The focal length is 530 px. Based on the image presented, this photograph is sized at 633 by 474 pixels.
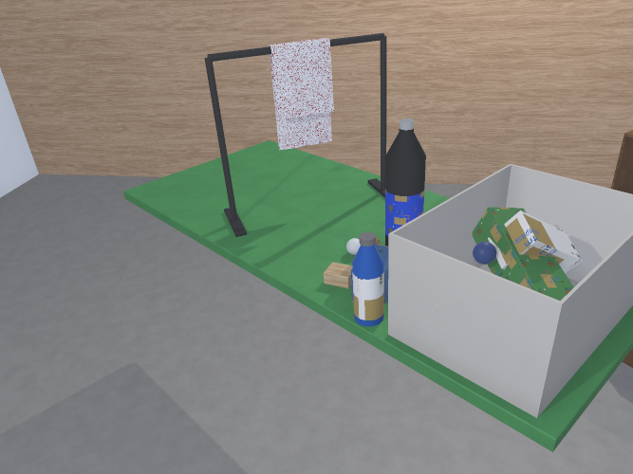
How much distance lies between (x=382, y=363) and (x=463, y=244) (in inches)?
47.83

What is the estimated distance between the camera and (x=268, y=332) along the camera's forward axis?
7.917ft

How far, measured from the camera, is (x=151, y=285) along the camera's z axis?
9.244ft

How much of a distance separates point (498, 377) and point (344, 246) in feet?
1.82

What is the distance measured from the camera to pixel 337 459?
178.9 cm

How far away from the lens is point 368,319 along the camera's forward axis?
101.5 centimetres

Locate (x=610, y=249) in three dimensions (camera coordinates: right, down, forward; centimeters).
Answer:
(57.7, 2.5, 102.5)

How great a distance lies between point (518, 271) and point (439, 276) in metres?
0.13

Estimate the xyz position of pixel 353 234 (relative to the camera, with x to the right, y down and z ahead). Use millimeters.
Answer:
(95, -6, 1348)

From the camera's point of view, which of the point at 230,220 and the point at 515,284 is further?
the point at 230,220

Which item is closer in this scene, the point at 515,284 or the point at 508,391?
the point at 515,284

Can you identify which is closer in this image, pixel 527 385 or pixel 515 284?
pixel 515 284

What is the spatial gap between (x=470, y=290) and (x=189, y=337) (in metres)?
1.85

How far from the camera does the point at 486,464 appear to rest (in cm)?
173.1

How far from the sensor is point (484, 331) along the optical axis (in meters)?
0.81

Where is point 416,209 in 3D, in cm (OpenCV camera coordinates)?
(22.4, -6.3, 118.7)

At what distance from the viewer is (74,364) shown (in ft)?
7.58

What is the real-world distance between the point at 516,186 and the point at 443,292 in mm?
407

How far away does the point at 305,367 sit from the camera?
7.202 feet

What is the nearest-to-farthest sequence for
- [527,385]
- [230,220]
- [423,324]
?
[527,385] → [423,324] → [230,220]

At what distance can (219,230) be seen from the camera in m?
1.41

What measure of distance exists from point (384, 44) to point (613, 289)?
81.7 centimetres

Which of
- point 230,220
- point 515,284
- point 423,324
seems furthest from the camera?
point 230,220
